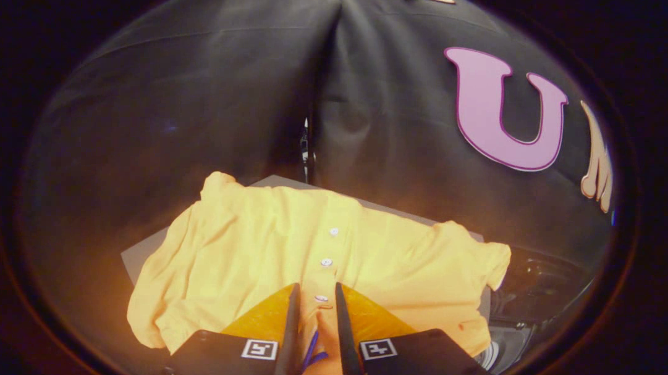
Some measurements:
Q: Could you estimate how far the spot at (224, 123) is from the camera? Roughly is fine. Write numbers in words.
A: twenty-eight centimetres
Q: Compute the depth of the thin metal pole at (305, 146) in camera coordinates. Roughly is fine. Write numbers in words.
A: forty-seven centimetres
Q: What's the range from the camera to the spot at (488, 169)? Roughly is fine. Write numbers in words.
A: thirty-four centimetres
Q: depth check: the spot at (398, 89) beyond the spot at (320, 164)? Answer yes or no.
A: no
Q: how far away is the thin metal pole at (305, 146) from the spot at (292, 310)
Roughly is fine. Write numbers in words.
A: forty-two centimetres
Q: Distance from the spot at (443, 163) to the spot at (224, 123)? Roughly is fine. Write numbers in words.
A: forty-three centimetres
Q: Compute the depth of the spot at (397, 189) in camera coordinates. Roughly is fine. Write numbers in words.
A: forty-eight centimetres
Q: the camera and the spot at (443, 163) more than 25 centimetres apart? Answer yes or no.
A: yes
